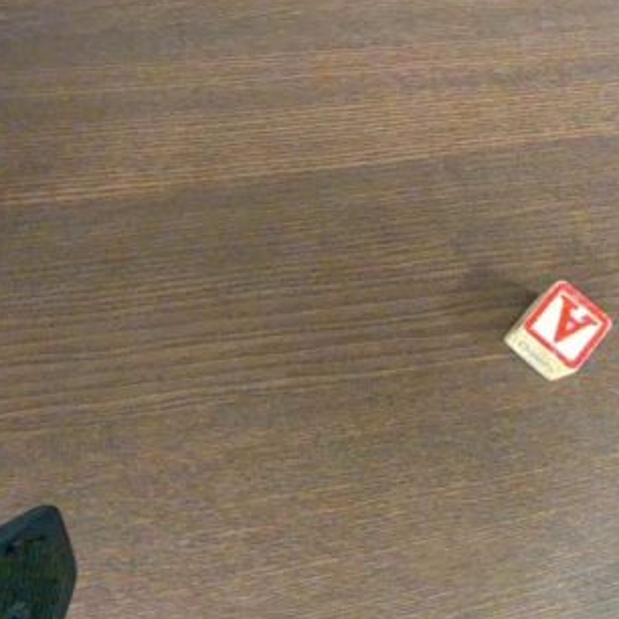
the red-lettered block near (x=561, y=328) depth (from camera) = 0.280m
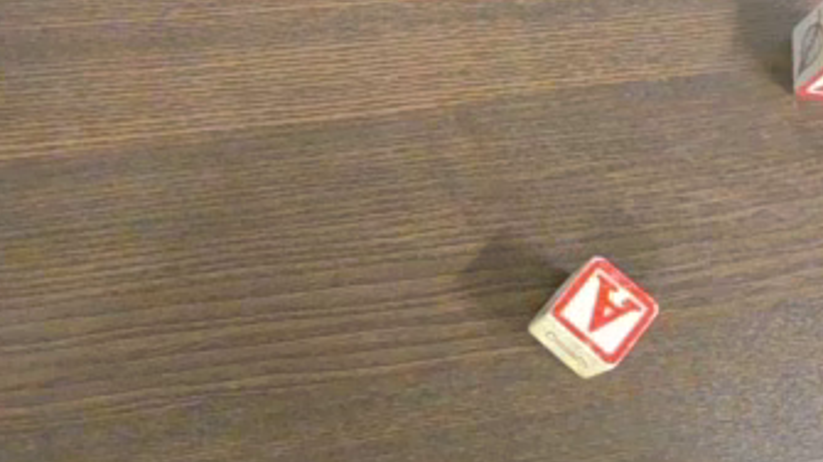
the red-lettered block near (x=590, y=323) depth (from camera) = 0.279m
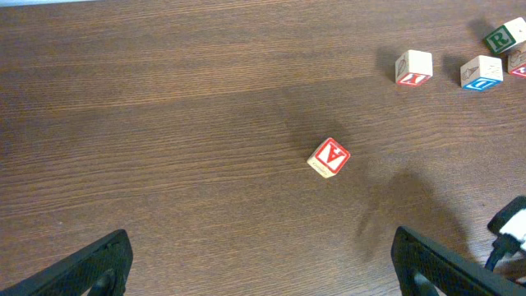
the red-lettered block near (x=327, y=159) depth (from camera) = 0.279m
